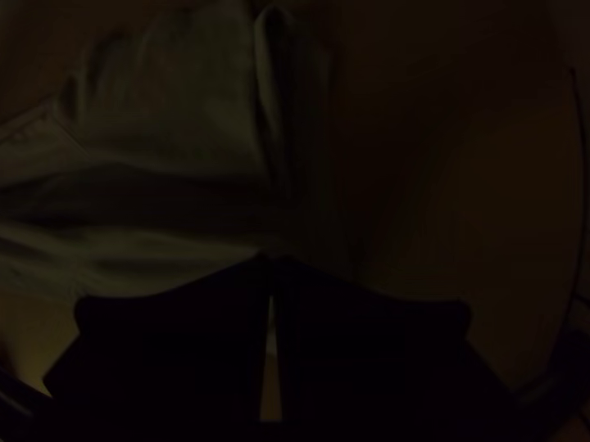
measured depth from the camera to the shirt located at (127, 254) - 16.7 centimeters
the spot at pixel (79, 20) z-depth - 17.0 centimeters
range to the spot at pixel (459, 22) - 16.4 centimeters
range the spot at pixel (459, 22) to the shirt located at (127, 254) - 32.0 centimeters
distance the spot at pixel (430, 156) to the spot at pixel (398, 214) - 4.9 centimeters
